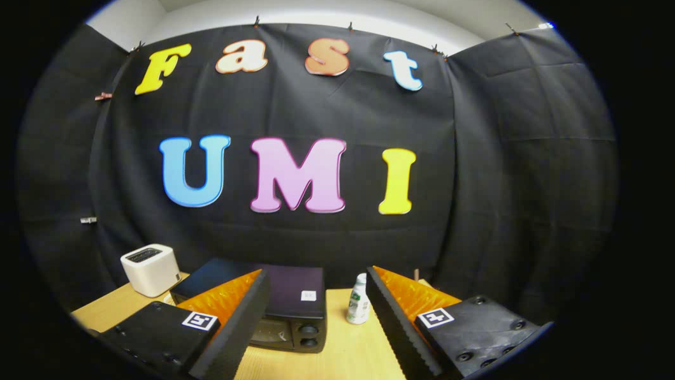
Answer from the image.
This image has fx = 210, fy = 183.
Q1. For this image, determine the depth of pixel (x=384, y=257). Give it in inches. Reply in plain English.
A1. In this image, the depth of pixel (x=384, y=257) is roughly 36.2 inches.

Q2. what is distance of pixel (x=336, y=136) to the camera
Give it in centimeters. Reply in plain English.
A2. The estimated depth of pixel (x=336, y=136) from the camera is 84.7 centimeters.

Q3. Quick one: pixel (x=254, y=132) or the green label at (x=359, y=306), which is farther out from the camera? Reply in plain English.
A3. Of the green label at (x=359, y=306) and pixel (x=254, y=132), the one with the larger depth is pixel (x=254, y=132).

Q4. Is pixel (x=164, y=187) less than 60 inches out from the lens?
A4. yes

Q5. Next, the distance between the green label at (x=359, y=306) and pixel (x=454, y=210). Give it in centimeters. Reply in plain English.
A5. The direct distance between the green label at (x=359, y=306) and pixel (x=454, y=210) works out to 78.5 centimeters.

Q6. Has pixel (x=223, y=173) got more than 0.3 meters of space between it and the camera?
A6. yes

